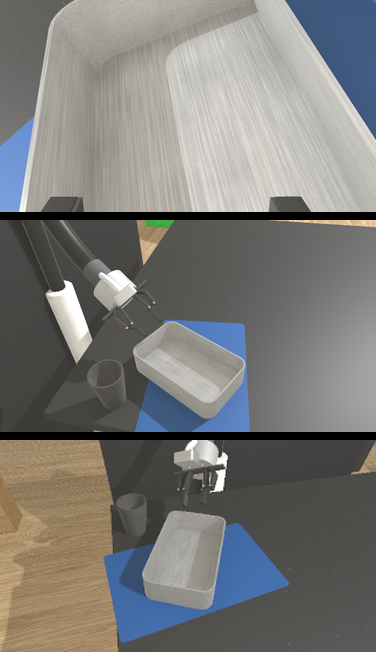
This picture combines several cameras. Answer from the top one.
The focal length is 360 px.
camera proximity the spot at column 280, row 178 vs the spot at column 219, row 61: The spot at column 280, row 178
range to the spot at column 275, row 29: 8.7 inches
distance from camera to the spot at column 367, row 65: 8.4 inches
measured depth of the bin seen at column 192, row 112: 9.2 inches
the spot at column 361, row 15 depth from viewpoint: 9.4 inches
true distance the bin seen at column 192, row 112 to the spot at column 275, row 29: 2.8 inches
